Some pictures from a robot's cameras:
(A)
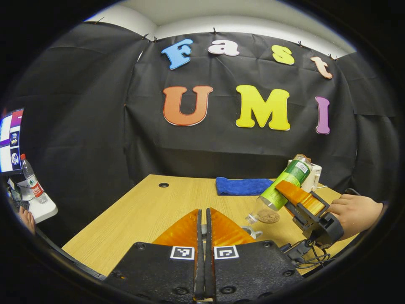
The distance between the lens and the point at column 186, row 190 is 58.2 cm.
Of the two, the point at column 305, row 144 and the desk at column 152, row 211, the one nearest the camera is the desk at column 152, row 211.
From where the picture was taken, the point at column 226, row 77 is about 68.8 cm away.
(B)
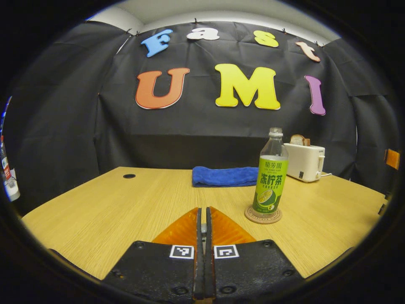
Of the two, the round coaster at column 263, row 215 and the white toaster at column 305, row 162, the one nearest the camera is the round coaster.
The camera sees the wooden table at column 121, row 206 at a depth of 24.6 cm.
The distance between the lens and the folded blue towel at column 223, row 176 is 46.6 cm.
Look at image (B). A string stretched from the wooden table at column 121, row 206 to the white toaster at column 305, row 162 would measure 59.2 cm.
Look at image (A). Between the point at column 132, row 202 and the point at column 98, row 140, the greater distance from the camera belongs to the point at column 98, row 140.
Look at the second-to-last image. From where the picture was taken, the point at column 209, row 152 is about 72.6 cm away.
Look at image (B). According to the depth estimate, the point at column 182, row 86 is 60.0 cm from the camera.
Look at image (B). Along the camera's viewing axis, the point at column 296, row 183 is 39.6 cm out.
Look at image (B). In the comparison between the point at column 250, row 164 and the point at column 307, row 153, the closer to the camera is the point at column 307, row 153.
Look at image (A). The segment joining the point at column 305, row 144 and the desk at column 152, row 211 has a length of 87.6 cm.
